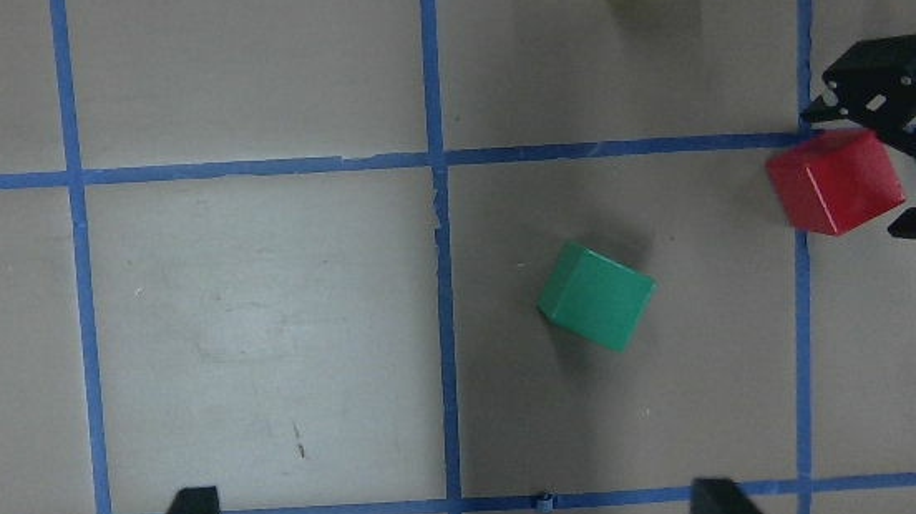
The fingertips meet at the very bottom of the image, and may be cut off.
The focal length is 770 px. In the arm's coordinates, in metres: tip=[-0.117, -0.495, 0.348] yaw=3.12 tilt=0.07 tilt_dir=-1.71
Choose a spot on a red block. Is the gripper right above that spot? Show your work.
Red block: pixel (837, 183)
Where the gripper would land: (408, 285)
Gap right in the picture ≈ 0.254 m
Gap up in the picture ≈ 0.063 m
Picture right, in the arm's axes = (cos(yaw), sin(yaw)) = (cos(3.12), sin(3.12)) = (-1.000, 0.022)
Picture up, in the arm's axes = (-sin(yaw), cos(yaw)) = (-0.022, -1.000)
Move = gap right * picture right + gap up * picture up = 0.254 * (-1.000, 0.022) + 0.063 * (-0.022, -1.000) = (-0.255, -0.057) m
Target = tip + move = (-0.117, -0.495) + (-0.255, -0.057) = (-0.372, -0.552) m
Length of the move = sqrt((-0.255)^2 + (-0.057)^2) = 0.261 m
Lined up (within 0.02 m)? 0.261 >= 0.02, so no
